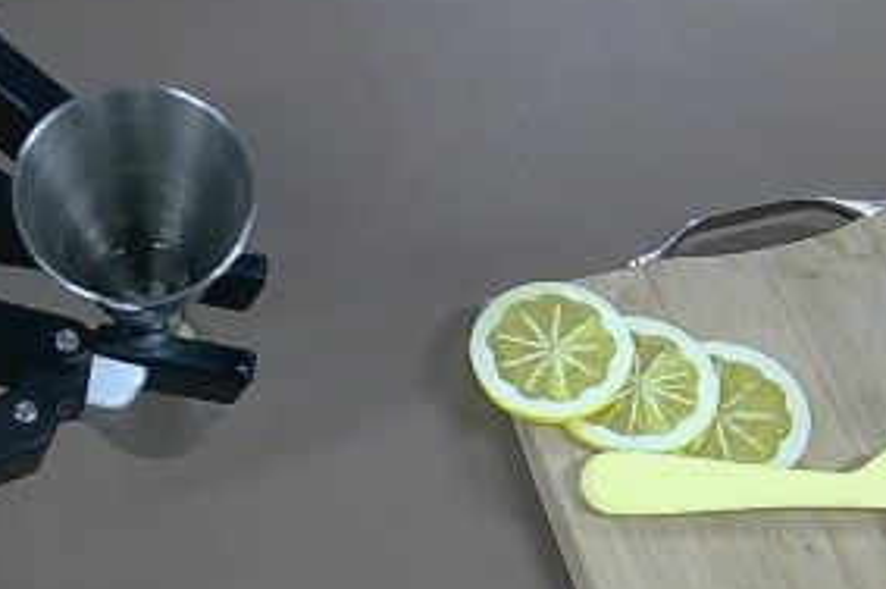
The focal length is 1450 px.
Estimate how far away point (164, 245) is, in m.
0.321
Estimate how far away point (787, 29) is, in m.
0.623
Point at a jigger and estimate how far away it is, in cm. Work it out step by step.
Location: (136, 195)
Edge pixels: (39, 122), (229, 265)
Span in pixels = √((229 - 39)² + (265 - 122)²) = 238 px
Physical span ≈ 4.7 cm
Depth = focal length · physical span / span in pixels = 1450 · 4.7 / 238 = 28.6 cm
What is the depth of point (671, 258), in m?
0.567
